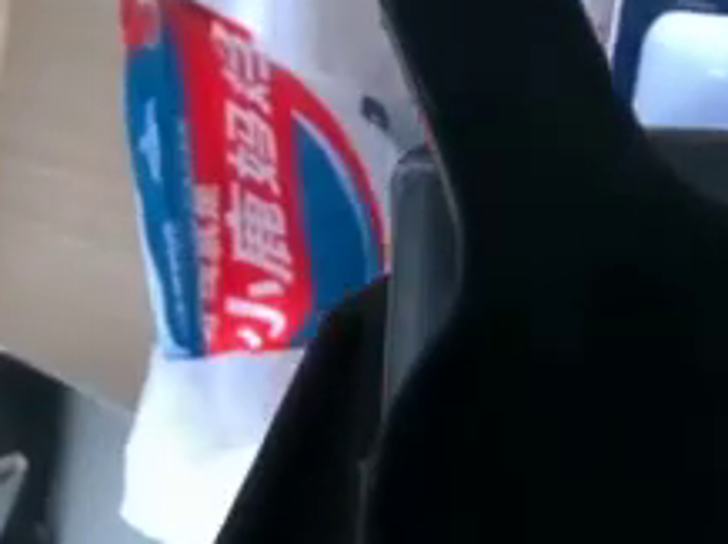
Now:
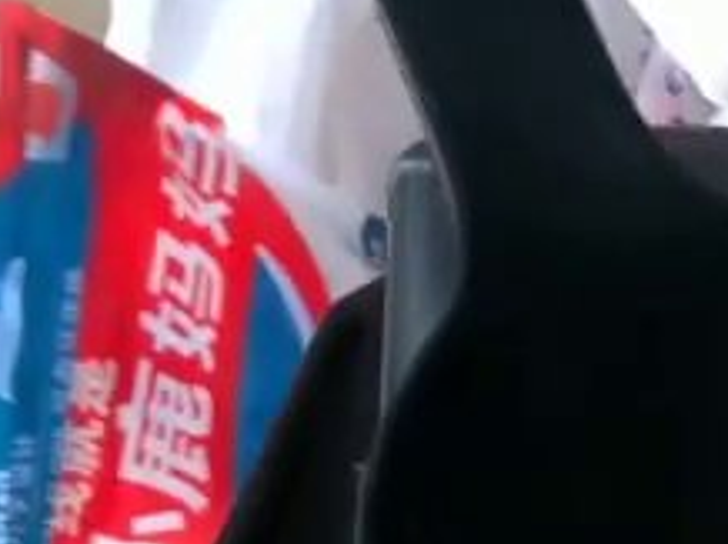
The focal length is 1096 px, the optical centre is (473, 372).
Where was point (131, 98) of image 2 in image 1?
[192, 18]
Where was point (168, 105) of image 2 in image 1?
[215, 23]
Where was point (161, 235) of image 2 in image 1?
[228, 102]
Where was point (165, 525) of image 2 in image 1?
[268, 290]
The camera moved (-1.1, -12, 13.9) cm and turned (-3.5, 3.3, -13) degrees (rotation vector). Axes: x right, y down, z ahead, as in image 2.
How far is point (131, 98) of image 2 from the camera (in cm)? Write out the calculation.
In image 1: (192, 18)
Lens distortion: small
With the camera's turn undone = (192, 18) rotated by (3.5, -3.3, 13) degrees = (215, -127)
Shift in y = -127 - 98 = -225 px
Pixels from centre = -127 - 372 = -499 px
Depth = (focal length * move down - pixels from centre * move ahead) / shift = (1096 * (-12) - (-499) * 13.9) / (-225) = (-13152 - (-6936.1)) / (-225) = -6215.9 / (-225) = 27.6 cm
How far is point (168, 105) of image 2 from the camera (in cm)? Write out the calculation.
In image 1: (215, 23)
Lens distortion: small
With the camera's turn undone = (215, 23) rotated by (3.5, -3.3, 13) degrees = (238, -116)
Shift in y = -116 - 105 = -221 px
Pixels from centre = -116 - 372 = -488 px
Depth = (focal length * move down - pixels from centre * move ahead) / shift = (1096 * (-12) - (-488) * 13.9) / (-221) = (-13152 - (-6783.2)) / (-221) = -6368.8 / (-221) = 28.8 cm
